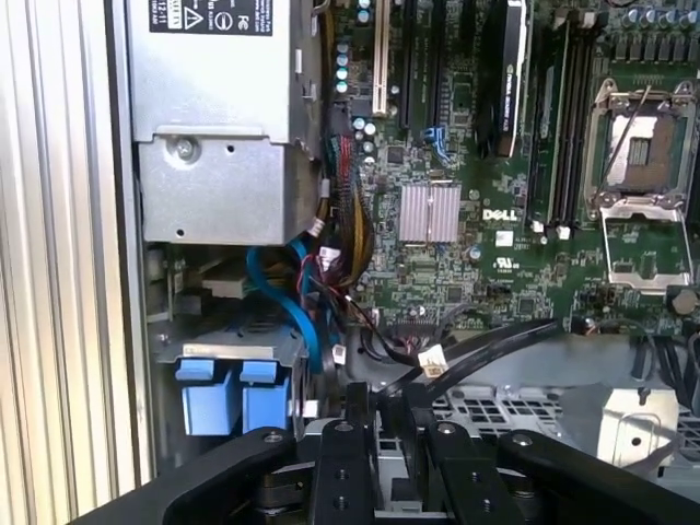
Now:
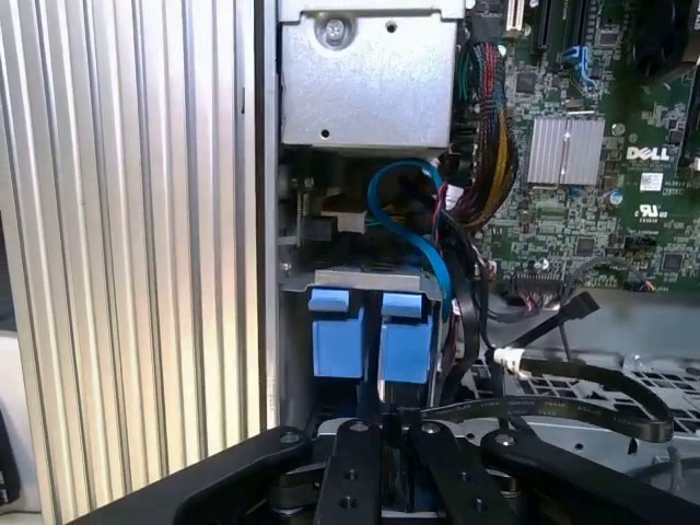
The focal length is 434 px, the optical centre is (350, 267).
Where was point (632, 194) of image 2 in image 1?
[489, 249]
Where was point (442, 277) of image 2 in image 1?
[309, 337]
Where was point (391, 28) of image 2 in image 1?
[230, 149]
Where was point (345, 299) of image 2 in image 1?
[209, 368]
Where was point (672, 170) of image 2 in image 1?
[520, 228]
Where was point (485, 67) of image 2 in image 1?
[340, 155]
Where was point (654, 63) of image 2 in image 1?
[485, 150]
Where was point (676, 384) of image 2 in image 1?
[534, 410]
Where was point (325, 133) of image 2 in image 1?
[180, 233]
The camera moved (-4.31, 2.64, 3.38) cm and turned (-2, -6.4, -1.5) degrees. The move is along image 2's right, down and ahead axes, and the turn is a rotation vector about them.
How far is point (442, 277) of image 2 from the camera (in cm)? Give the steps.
Match in image 1: (309, 337)
Lens distortion: small
Without the rotation = (309, 337) rotated by (2, 6.4, 1.5) degrees = (356, 321)
Disparity in x = 356 - 442 = -86 px
Pixels from centre = 356 - 350 = 6 px
Depth = (focal length · move right - pixels from centre · move ahead) / disparity = (434 · (-4.31) - 6 · 3.38) / (-86) = (-1870.54 - 20.28) / (-86) = -1890.82 / (-86) = 22.0 cm
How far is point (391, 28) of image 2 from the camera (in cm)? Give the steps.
Match in image 1: (230, 149)
Lens distortion: small
Without the rotation = (230, 149) rotated by (2, 6.4, 1.5) degrees = (283, 133)
Disparity in x = 283 - 391 = -108 px
Pixels from centre = 283 - 350 = -67 px
Depth = (focal length · move right - pixels from centre · move ahead) / disparity = (434 · (-4.31) - (-67) · 3.38) / (-108) = (-1870.54 - (-226.46)) / (-108) = -1644.08 / (-108) = 15.2 cm
